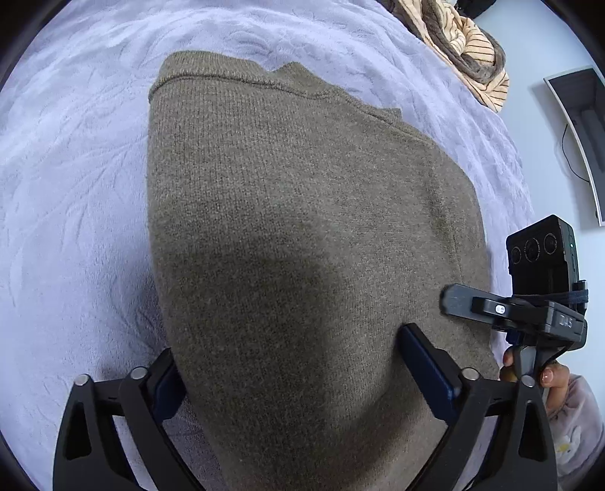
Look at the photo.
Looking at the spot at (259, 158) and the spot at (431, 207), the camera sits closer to the spot at (259, 158).
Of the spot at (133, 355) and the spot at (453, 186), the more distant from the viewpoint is the spot at (453, 186).
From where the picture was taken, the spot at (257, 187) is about 79 millimeters away.
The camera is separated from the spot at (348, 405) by 86 millimeters.
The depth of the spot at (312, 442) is 74 millimeters.
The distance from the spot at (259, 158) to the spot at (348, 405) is 109 millimeters.
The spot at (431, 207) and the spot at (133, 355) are 200 millimeters apart.
